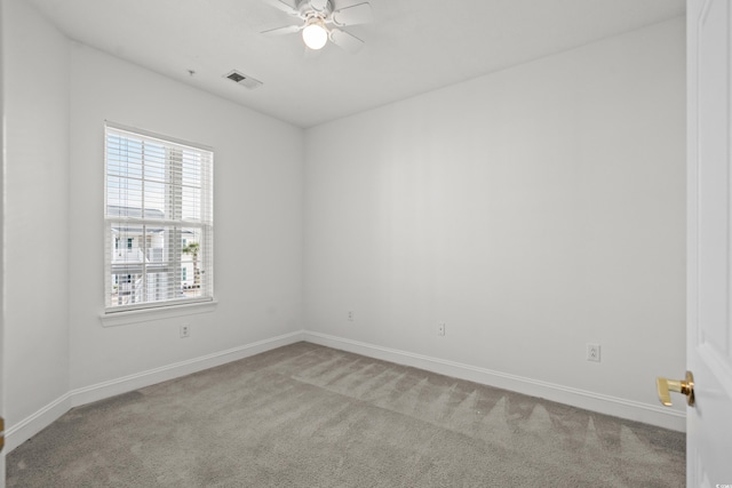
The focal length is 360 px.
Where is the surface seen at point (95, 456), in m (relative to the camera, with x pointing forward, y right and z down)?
(2.11, -1.59, 1.25)

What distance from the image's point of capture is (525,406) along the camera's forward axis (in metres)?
2.79

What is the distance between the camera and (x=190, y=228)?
3.60 m

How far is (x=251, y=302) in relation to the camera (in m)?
4.11

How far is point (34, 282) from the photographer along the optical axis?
7.84ft

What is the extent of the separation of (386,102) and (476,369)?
9.48 ft

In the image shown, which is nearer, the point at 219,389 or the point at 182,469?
the point at 182,469

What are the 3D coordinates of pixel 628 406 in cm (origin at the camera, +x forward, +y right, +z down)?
(260, 190, 117)

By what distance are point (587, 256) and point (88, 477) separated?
138 inches

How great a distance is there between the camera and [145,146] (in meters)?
3.26

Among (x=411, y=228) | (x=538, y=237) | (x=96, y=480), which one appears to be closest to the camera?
(x=96, y=480)

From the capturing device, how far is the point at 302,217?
15.7 feet

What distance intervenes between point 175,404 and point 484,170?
3.26m

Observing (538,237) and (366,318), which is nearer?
(538,237)

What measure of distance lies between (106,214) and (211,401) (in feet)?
5.82

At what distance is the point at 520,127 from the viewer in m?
3.10

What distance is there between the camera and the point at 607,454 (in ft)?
7.07

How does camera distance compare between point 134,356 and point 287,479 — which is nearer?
point 287,479

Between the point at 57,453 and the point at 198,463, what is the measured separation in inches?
34.8

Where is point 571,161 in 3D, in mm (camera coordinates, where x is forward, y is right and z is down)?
(2848, 1627, -653)

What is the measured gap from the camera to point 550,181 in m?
2.95

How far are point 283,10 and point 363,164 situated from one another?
6.62 feet

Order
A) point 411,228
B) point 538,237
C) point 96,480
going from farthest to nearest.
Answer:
1. point 411,228
2. point 538,237
3. point 96,480
